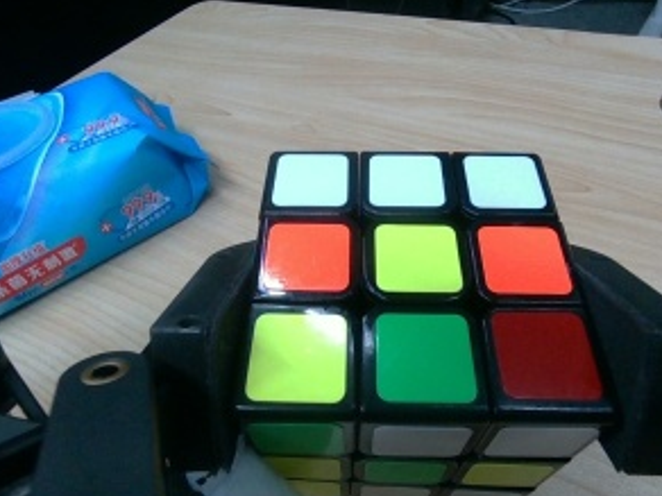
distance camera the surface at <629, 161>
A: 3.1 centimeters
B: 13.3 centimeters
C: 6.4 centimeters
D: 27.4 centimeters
D
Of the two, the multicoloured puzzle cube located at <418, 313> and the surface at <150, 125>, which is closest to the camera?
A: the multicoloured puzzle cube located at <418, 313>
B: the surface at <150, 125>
A
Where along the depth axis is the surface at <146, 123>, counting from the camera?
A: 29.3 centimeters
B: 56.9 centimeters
A
